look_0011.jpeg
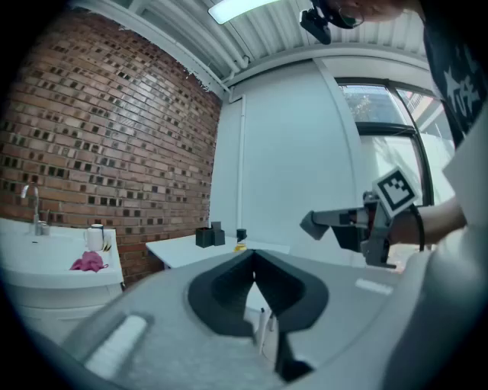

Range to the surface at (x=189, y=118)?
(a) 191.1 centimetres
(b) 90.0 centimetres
(b) 90.0 centimetres
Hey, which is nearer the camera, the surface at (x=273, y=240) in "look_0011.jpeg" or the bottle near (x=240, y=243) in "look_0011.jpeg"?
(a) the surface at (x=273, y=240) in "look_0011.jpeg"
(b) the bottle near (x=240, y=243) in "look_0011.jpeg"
(b) the bottle near (x=240, y=243) in "look_0011.jpeg"
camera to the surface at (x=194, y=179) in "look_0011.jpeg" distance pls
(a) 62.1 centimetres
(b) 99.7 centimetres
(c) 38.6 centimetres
(b) 99.7 centimetres
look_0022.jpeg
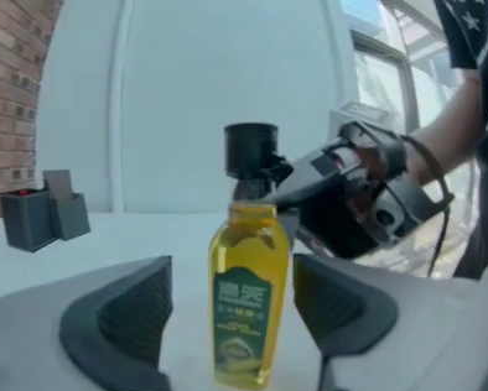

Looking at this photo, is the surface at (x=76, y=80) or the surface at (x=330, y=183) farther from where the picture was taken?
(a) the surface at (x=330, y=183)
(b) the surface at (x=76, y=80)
(b) the surface at (x=76, y=80)
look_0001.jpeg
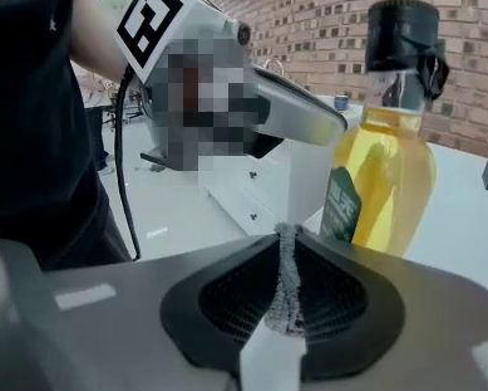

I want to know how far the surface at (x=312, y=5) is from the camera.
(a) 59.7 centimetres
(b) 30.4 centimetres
(a) 59.7 centimetres
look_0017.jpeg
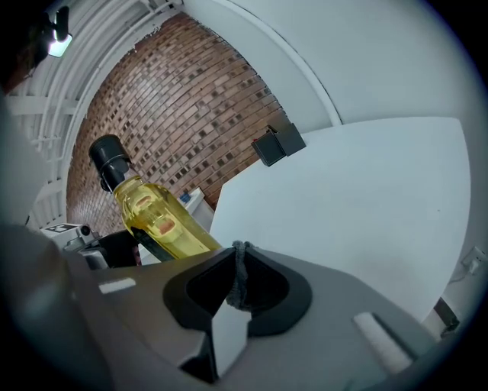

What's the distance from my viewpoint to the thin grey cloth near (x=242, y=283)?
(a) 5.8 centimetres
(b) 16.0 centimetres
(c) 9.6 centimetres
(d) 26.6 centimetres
(c) 9.6 centimetres
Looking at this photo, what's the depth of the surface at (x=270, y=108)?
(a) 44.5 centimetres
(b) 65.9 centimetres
(b) 65.9 centimetres
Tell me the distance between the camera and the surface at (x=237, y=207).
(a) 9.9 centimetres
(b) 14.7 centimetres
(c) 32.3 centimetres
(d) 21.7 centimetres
(c) 32.3 centimetres
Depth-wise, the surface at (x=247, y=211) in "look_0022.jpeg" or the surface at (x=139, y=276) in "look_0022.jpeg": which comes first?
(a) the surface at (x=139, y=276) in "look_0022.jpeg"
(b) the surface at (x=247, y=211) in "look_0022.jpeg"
(a) the surface at (x=139, y=276) in "look_0022.jpeg"
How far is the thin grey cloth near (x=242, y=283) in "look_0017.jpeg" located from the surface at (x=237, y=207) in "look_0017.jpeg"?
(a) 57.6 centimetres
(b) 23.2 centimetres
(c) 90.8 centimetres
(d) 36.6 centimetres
(b) 23.2 centimetres
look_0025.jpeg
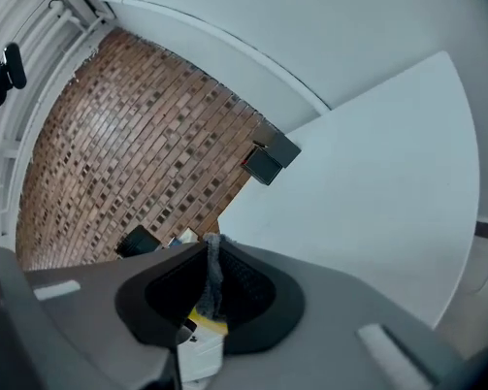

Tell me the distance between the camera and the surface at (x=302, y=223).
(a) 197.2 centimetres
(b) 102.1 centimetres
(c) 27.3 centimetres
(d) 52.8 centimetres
(c) 27.3 centimetres
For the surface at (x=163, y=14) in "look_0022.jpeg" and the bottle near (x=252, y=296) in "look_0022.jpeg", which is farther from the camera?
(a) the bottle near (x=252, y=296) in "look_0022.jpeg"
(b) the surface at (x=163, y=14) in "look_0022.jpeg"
(b) the surface at (x=163, y=14) in "look_0022.jpeg"
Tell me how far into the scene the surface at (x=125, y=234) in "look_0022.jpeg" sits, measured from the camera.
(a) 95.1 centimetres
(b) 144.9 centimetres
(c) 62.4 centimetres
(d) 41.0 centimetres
(d) 41.0 centimetres
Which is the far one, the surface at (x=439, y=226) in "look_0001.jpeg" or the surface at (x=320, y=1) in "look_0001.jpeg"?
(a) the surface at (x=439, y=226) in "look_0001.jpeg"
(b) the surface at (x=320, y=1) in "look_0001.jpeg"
(b) the surface at (x=320, y=1) in "look_0001.jpeg"
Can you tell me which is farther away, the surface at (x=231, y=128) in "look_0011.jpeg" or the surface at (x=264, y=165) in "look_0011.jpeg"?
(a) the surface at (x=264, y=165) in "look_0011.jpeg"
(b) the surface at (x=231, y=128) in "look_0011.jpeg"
(b) the surface at (x=231, y=128) in "look_0011.jpeg"
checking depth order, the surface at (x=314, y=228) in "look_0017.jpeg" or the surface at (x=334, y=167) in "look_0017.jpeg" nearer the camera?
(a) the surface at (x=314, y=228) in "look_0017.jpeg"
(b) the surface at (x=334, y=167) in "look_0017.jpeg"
(a) the surface at (x=314, y=228) in "look_0017.jpeg"
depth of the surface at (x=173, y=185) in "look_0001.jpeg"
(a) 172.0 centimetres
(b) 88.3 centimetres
(a) 172.0 centimetres
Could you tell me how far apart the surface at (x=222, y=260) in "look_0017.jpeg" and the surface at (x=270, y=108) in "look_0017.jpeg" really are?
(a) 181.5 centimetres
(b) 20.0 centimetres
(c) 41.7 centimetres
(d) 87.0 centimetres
(d) 87.0 centimetres
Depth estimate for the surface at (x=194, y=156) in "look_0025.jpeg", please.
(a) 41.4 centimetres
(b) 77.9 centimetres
(b) 77.9 centimetres
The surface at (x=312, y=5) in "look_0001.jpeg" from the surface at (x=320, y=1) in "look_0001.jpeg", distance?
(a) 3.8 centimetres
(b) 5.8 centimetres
(b) 5.8 centimetres
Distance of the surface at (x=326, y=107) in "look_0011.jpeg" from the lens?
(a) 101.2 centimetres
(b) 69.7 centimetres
(b) 69.7 centimetres
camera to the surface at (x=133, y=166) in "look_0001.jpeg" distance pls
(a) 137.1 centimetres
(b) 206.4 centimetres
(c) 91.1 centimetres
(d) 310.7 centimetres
(b) 206.4 centimetres
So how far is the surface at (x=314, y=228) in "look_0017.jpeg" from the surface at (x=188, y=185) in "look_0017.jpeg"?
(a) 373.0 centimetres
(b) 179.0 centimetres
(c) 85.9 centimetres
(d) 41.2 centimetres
(c) 85.9 centimetres
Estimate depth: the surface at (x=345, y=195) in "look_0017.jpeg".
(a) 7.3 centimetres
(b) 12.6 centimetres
(b) 12.6 centimetres
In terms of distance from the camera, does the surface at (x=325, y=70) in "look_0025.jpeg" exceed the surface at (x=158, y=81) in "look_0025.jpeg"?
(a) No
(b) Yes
(a) No
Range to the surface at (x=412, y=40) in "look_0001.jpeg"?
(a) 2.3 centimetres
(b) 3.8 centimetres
(b) 3.8 centimetres
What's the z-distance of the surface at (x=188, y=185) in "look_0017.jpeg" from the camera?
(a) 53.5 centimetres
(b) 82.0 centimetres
(b) 82.0 centimetres
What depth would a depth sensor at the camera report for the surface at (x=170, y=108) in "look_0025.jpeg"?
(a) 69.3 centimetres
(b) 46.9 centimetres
(a) 69.3 centimetres
